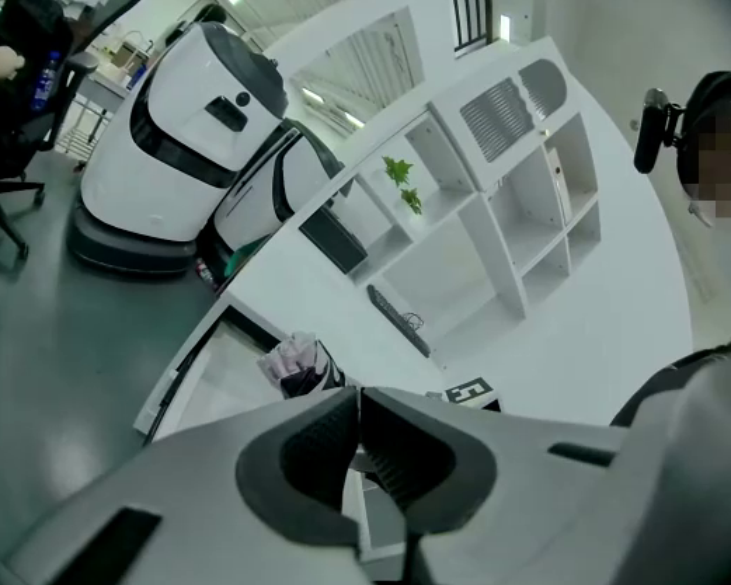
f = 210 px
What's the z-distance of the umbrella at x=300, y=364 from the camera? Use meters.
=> 0.195 meters
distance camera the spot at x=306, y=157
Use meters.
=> 1.002 meters
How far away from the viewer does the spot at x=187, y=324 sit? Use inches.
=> 30.6 inches
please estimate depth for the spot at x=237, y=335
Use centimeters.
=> 33.1 centimeters
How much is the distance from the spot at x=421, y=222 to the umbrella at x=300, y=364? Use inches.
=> 21.9 inches
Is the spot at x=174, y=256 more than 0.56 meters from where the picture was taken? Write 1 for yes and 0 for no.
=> 1
